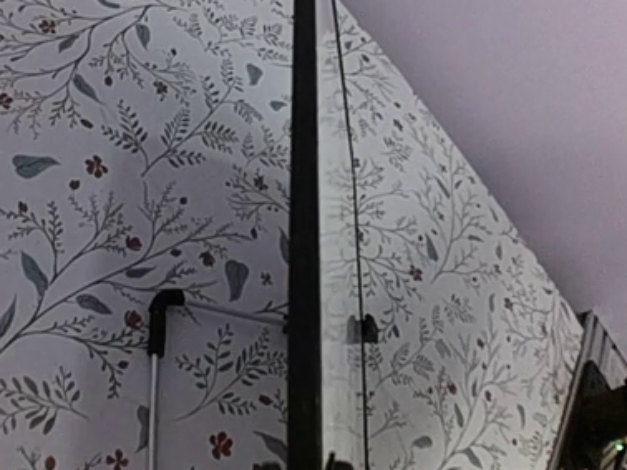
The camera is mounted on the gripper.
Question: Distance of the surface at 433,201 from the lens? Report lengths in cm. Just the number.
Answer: 62.3

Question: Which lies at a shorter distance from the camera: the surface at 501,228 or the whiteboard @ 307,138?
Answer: whiteboard @ 307,138

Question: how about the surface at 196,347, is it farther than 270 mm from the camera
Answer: yes

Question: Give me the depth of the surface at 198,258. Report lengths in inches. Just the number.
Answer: 15.2

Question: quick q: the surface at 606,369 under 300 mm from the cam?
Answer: no

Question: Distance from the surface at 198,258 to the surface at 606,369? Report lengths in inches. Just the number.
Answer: 24.8

